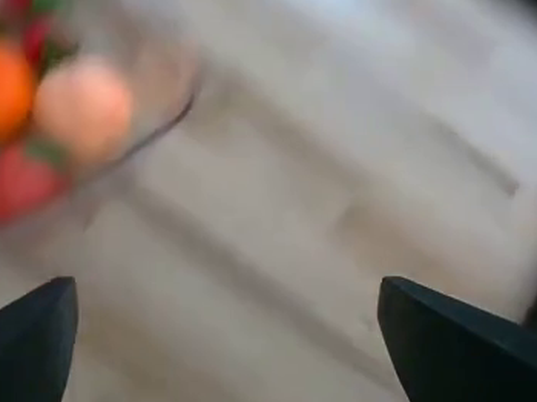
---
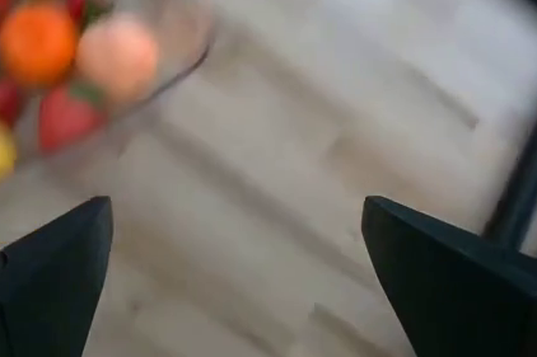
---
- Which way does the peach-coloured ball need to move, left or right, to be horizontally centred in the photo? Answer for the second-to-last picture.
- Right.
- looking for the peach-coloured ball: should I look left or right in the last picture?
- Left.
